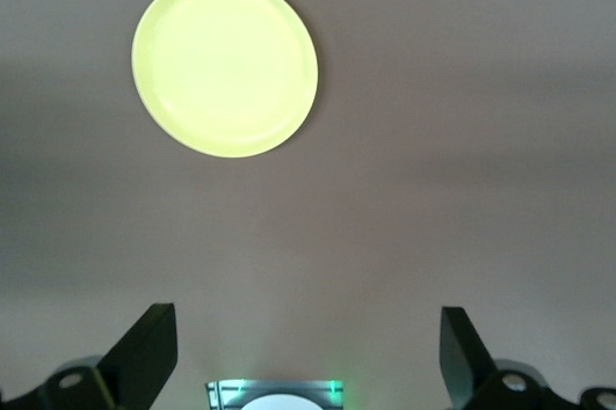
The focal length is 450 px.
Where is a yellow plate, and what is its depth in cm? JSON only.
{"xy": [225, 57], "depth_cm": 45.7}
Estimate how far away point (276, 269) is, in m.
0.562
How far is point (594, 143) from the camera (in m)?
0.498
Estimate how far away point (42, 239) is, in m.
0.544
